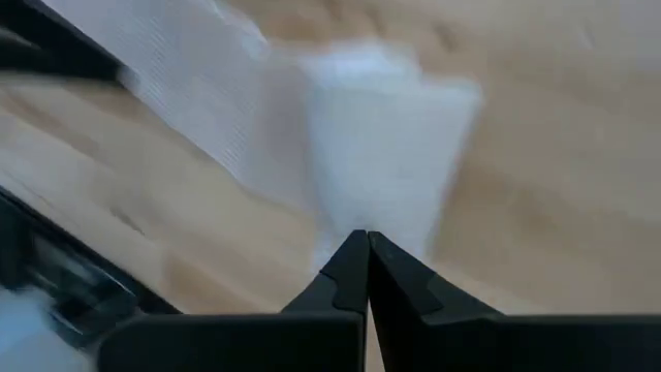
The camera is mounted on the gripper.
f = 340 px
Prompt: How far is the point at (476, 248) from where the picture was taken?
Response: Depth: 13.6 cm.

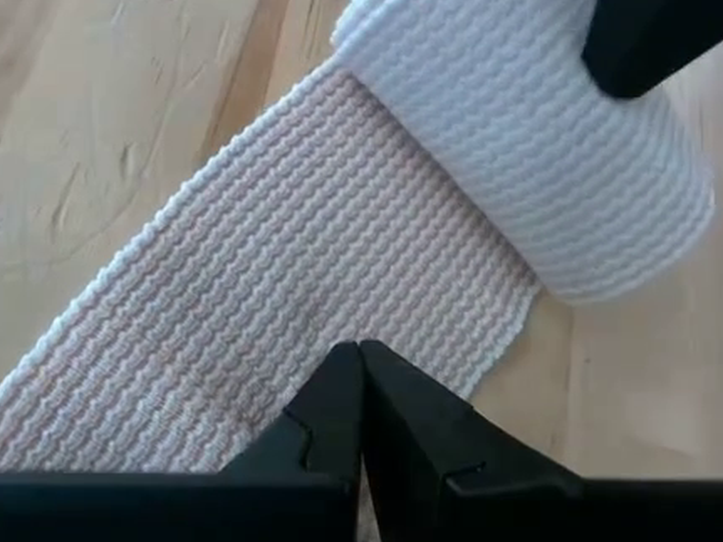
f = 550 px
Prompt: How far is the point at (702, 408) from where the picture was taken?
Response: Depth: 15.6 cm.

